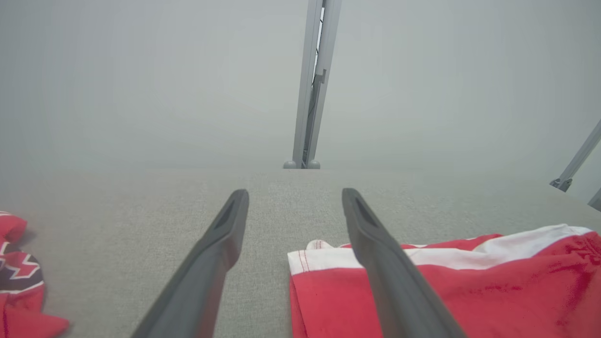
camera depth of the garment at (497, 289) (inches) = 7.3
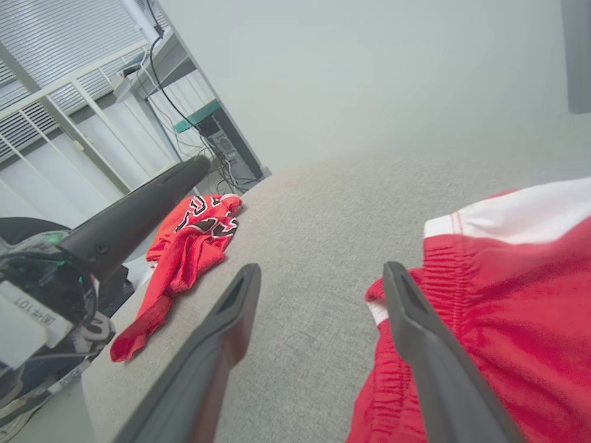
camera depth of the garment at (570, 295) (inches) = 3.7
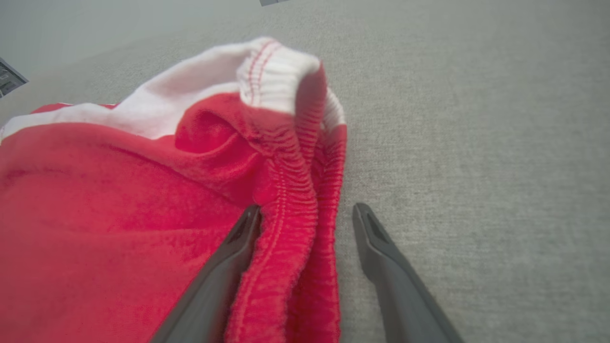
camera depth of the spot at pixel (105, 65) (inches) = 10.8
